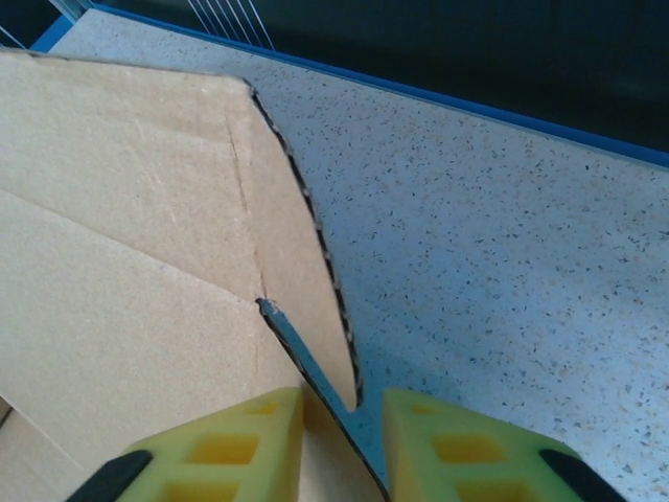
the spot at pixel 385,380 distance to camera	23.7 cm
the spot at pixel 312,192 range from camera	31.1 cm
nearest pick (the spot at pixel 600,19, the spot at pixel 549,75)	the spot at pixel 600,19
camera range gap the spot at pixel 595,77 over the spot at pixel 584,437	4.2 cm
